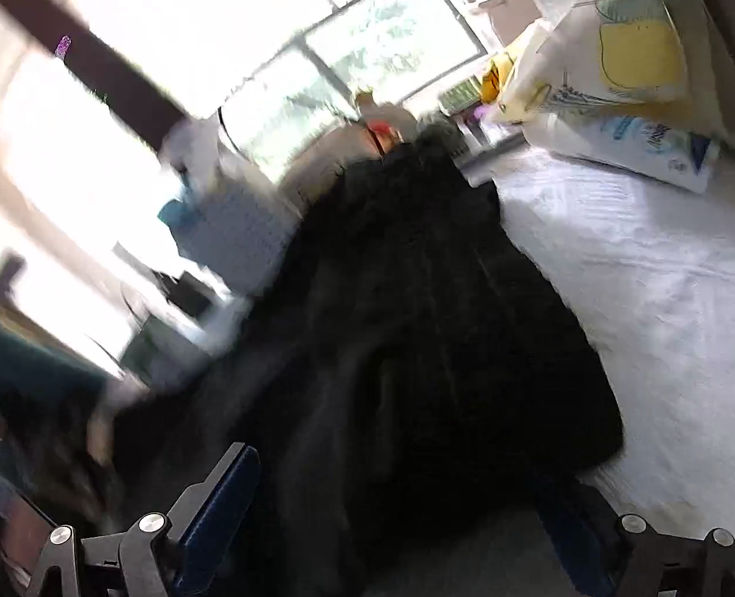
Give the depth of the point at (412, 583) relative to the camera.
[a] 10.3cm
[b] 2.7cm
[c] 20.0cm
[d] 5.3cm
[a]
depth of the point at (683, 293)
[a] 5.9cm
[b] 9.7cm
[b]
Please tell me the depth of the point at (612, 216) as seen from the camera.
[a] 31.1cm
[b] 14.1cm
[b]
Please determine how far apart the point at (454, 576) and the point at (612, 216) are.
[a] 8.5cm
[b] 17.1cm
[b]
